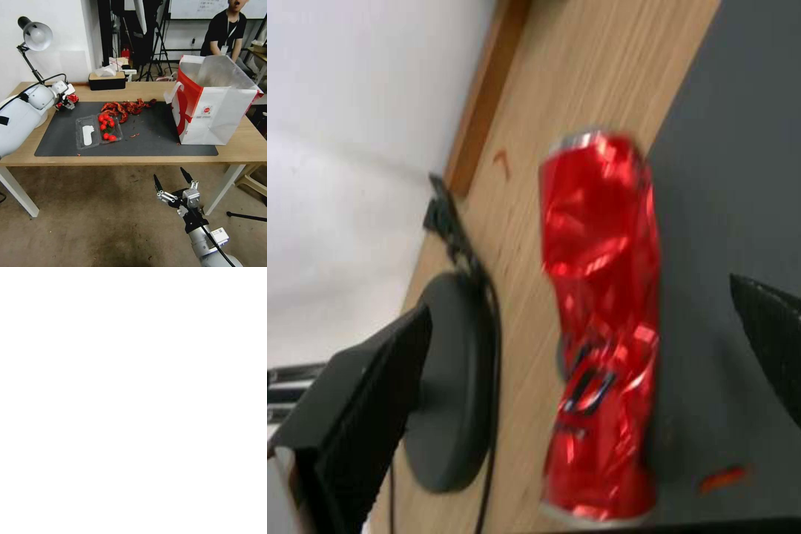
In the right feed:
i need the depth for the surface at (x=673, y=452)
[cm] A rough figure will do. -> ~21 cm
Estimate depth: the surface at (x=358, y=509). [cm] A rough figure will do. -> ~8 cm
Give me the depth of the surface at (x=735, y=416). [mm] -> ~190 mm
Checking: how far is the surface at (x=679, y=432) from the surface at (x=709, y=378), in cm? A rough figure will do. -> ~3 cm
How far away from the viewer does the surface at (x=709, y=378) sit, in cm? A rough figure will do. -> ~21 cm
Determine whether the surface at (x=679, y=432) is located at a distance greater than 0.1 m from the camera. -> yes
